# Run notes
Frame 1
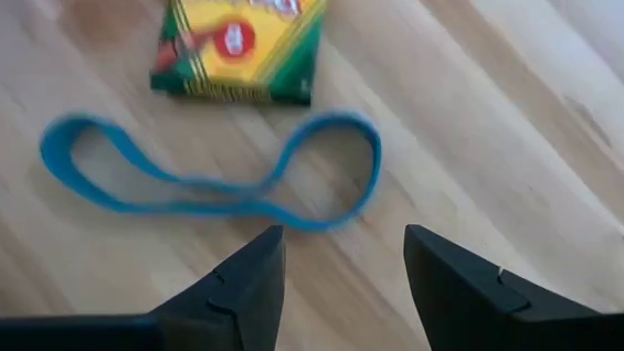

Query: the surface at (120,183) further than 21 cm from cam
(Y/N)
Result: N
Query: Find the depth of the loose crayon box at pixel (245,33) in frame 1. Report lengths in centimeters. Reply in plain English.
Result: The depth of the loose crayon box at pixel (245,33) in frame 1 is 14.4 cm.
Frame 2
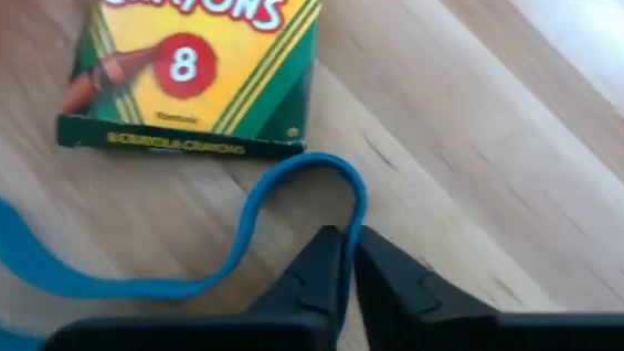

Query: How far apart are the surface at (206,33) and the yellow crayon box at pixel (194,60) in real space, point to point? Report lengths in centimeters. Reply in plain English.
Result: The actual distance between the surface at (206,33) and the yellow crayon box at pixel (194,60) is close to 0.7 cm.
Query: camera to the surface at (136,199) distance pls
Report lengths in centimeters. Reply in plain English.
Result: From where the picture was taken, the surface at (136,199) is about 10.1 cm away.
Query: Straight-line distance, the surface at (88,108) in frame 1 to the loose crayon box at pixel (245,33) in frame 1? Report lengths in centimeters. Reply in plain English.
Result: Measured point to point, the surface at (88,108) in frame 1 and the loose crayon box at pixel (245,33) in frame 1 are 8.1 cm apart.
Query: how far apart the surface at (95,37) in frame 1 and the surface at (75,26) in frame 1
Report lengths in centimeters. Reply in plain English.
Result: The direct distance between the surface at (95,37) in frame 1 and the surface at (75,26) in frame 1 works out to 1.1 cm.
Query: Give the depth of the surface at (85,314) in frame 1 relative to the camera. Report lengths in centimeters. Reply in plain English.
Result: The z-distance from the camera to the surface at (85,314) in frame 1 is 15.9 cm.
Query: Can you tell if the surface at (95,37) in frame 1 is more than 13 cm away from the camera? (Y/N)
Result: Y
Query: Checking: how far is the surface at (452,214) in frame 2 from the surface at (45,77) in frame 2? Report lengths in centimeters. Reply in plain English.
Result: The real-world distance between the surface at (452,214) in frame 2 and the surface at (45,77) in frame 2 is approximately 12.4 cm.
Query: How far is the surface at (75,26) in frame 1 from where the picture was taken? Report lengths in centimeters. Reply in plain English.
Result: The surface at (75,26) in frame 1 appears at a camera distance of 16.5 cm.
